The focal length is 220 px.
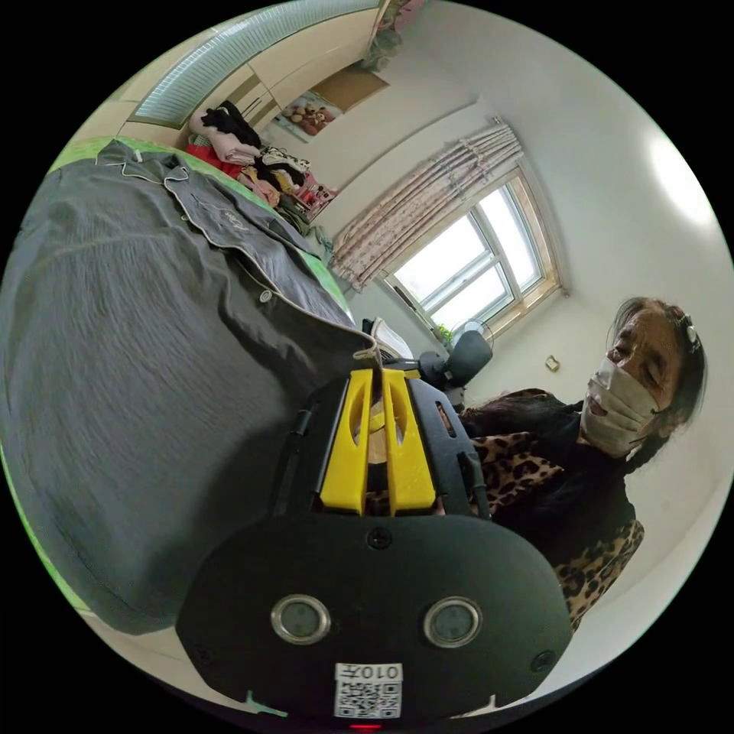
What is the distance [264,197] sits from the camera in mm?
1127

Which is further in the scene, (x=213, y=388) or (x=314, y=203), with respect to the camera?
(x=314, y=203)

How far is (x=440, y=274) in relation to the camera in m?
2.377

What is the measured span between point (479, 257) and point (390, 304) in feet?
4.395

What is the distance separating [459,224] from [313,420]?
2.755 metres

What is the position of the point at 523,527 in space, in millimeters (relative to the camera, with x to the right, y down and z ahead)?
(194, 193, 188)

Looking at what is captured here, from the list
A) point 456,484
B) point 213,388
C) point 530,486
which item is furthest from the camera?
point 530,486

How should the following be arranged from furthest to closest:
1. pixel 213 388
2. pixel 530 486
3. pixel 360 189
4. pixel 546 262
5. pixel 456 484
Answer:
pixel 546 262
pixel 360 189
pixel 530 486
pixel 213 388
pixel 456 484

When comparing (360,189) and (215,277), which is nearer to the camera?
(215,277)

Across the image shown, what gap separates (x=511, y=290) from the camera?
239.8cm

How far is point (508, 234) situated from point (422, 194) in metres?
1.383

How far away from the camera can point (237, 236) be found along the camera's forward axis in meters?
0.284

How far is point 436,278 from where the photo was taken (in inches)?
94.78

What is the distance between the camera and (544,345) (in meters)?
2.132

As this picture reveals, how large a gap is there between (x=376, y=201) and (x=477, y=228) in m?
1.300

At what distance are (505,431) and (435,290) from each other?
2540 mm

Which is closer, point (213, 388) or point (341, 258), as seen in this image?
point (213, 388)

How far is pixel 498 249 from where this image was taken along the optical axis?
6.848 ft

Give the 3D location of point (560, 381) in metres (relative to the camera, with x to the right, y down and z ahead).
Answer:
(2.116, 0.078, 1.836)

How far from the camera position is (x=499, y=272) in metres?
2.315

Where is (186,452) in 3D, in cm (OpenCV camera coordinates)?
(-12.0, 5.0, 10.4)

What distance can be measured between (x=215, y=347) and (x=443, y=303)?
270.8 centimetres

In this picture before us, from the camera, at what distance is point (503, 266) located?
220.7cm
